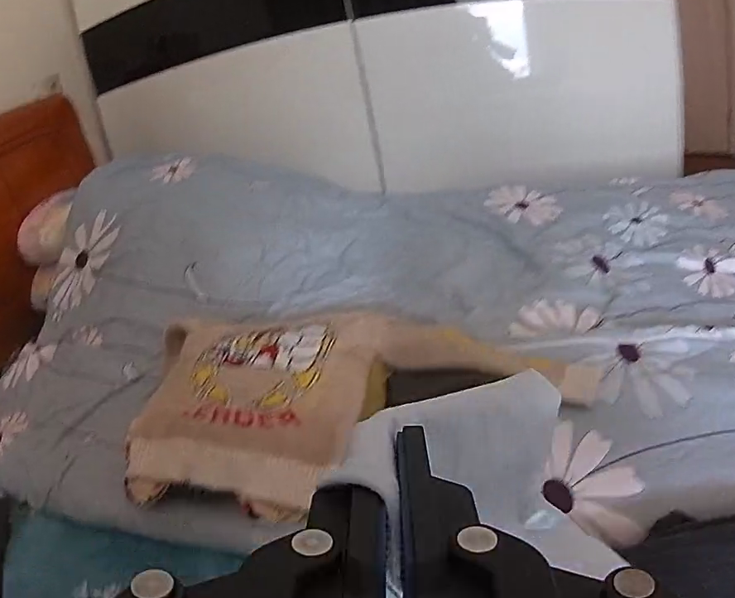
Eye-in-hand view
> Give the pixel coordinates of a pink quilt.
I can't spot any pink quilt.
> Does the photo show a beige knitted sweater? (Y/N)
Y
> How far away does the spot at pixel x=189, y=13 sit from the point where this was shot? A rough figure will do.
1533 millimetres or so.
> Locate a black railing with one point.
I'd need a view that shows the black railing, and this one doesn't.
> does the spot at pixel x=648, y=547 sit further than 200 millimetres away from the lens
(Y/N)
Y
> Between the light blue daisy quilt at pixel x=674, y=272 and the spot at pixel x=628, y=126, how far is it? A rough figure will do.
Looks like 849 millimetres.
